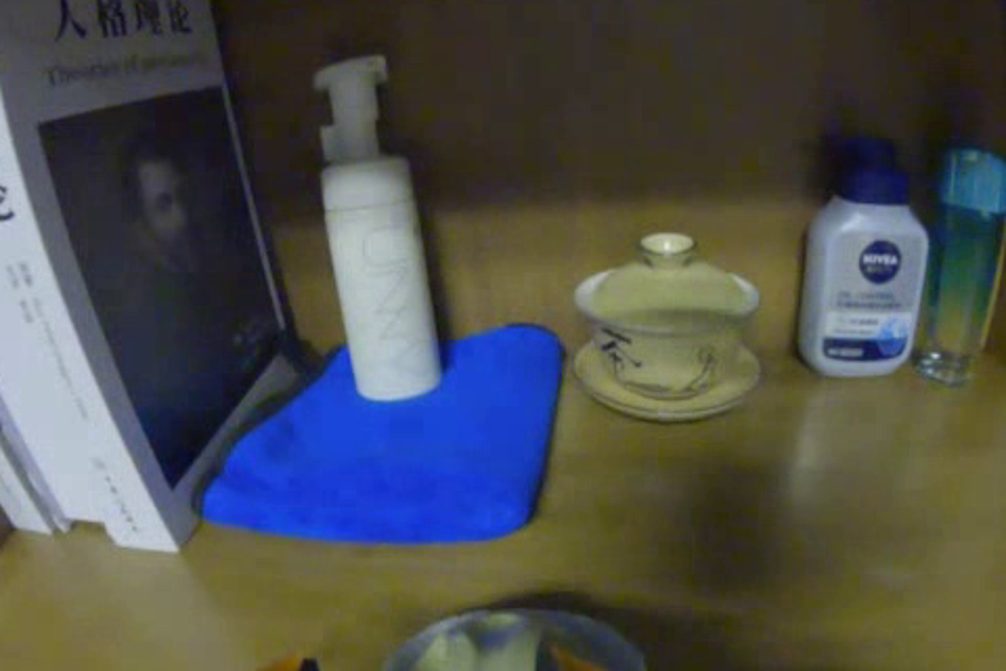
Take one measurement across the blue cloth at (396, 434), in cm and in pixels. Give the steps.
Actual size ~ 12.4 cm
Endpoints: (248, 434), (550, 434)
Apparent size = 550 - 248 = 302 px
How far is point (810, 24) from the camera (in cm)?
23.6
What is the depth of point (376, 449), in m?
0.27
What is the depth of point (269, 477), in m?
0.26
